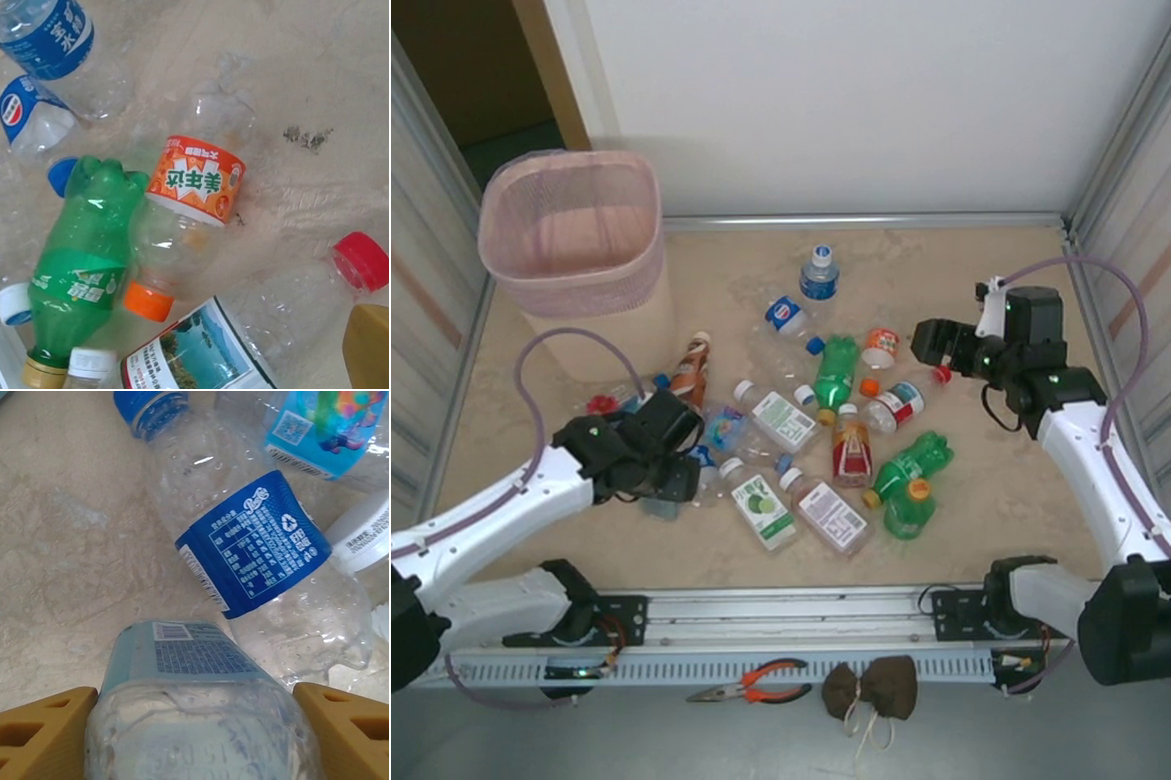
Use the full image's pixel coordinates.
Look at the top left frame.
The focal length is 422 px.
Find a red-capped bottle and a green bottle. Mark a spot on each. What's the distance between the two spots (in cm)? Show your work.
Red-capped bottle: at (247, 345), depth ~ 20.7 cm
Green bottle: at (81, 260), depth ~ 27.7 cm
Gap across the image ~ 9.8 cm
Depth gap = 27.7 - 20.7 = 7.0 cm
Distance = sqrt(gap across the image**2 + depth gap**2) = sqrt(9.8**2 + 7.0**2) = 12.0 cm
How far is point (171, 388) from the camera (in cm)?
20.9
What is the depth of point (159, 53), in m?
0.383
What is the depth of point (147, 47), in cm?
39.2
